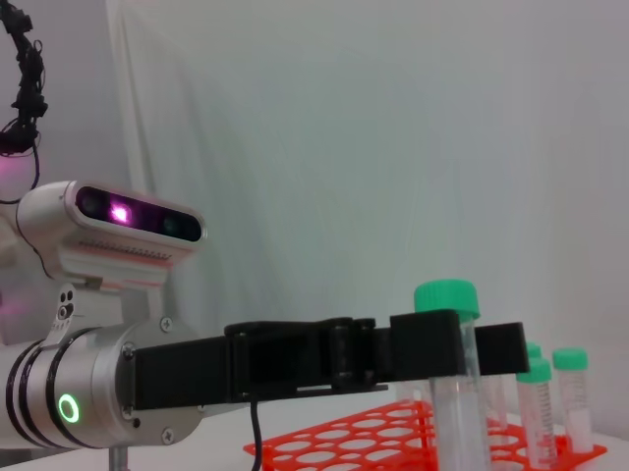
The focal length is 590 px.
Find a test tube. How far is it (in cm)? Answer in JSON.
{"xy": [534, 388], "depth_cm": 38.0}
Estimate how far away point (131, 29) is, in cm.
149.2
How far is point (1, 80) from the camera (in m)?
1.388
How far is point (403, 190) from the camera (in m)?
0.758
